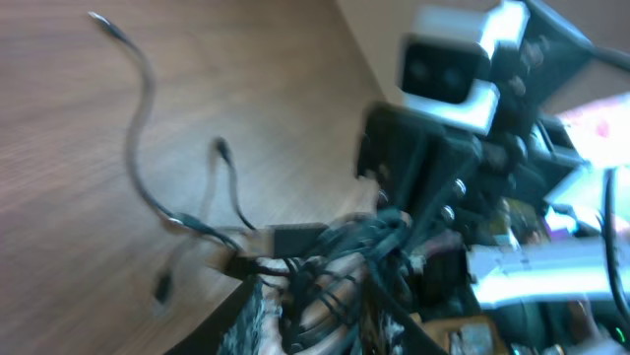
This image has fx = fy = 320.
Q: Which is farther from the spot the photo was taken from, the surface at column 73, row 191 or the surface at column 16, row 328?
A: In this photo, of the surface at column 73, row 191 and the surface at column 16, row 328, the more distant one is the surface at column 73, row 191.
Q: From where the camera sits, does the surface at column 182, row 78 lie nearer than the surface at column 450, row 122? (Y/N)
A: N
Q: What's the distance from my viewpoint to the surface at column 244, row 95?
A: Seen from the camera, the surface at column 244, row 95 lies at a depth of 438 mm.
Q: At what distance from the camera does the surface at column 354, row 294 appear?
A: The estimated depth of the surface at column 354, row 294 from the camera is 160 mm.
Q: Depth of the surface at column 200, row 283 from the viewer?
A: In camera coordinates, the surface at column 200, row 283 has a depth of 304 mm.
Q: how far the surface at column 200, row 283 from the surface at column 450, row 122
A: The real-world distance between the surface at column 200, row 283 and the surface at column 450, row 122 is approximately 259 mm.
